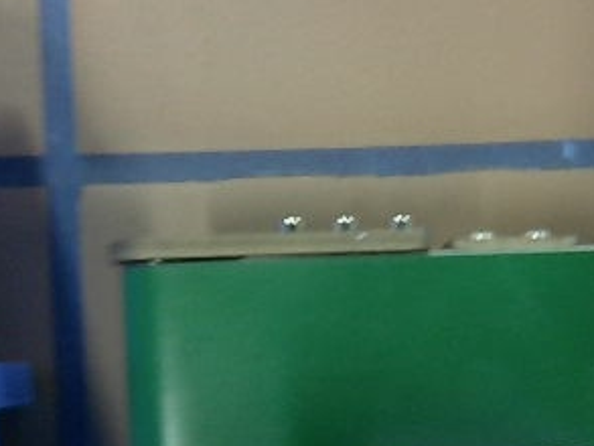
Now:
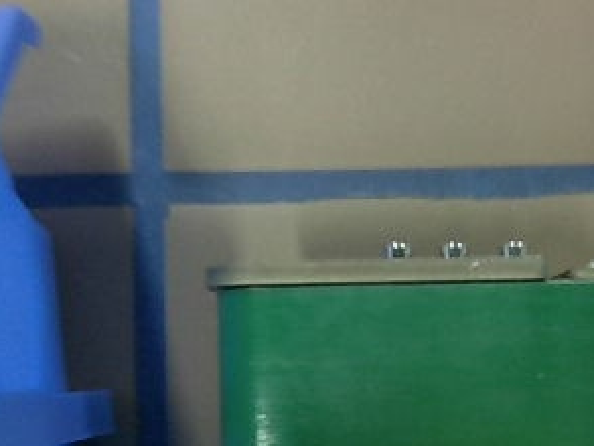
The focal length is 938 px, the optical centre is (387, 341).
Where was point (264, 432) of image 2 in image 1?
[170, 399]
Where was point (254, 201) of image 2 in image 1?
[165, 182]
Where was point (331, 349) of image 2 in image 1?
[230, 318]
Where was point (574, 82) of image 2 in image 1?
[469, 65]
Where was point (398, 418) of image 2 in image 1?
[295, 382]
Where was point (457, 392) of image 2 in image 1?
[350, 356]
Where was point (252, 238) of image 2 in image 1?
[163, 215]
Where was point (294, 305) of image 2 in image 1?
[195, 277]
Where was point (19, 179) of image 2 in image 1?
out of view
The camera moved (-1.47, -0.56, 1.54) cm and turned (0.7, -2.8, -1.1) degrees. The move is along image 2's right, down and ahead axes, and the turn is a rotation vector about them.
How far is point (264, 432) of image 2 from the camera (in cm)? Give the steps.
Same point in image 1: (170, 399)
Lens distortion: small
With the camera's turn undone = (170, 399) rotated by (-0.7, 2.8, 1.1) degrees = (216, 406)
Shift in x = 216 − 264 = -48 px
Pixels from centre = 216 − 387 = -171 px
Depth = (focal length × move right − pixels from centre × move ahead) / shift = (938 × (-1.47) − (-171) × 1.54) / (-48) = (-1378.86 − (-263.34)) / (-48) = -1115.52 / (-48) = 23.2 cm
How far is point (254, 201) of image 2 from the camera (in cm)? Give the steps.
Same point in image 1: (165, 182)
Lens distortion: small
With the camera's turn undone = (165, 182) rotated by (-0.7, 2.8, 1.1) degrees = (216, 192)
Shift in x = 216 − 254 = -38 px
Pixels from centre = 216 − 387 = -171 px
Depth = (focal length × move right − pixels from centre × move ahead) / shift = (938 × (-1.47) − (-171) × 1.54) / (-38) = (-1378.86 − (-263.34)) / (-38) = -1115.52 / (-38) = 29.4 cm
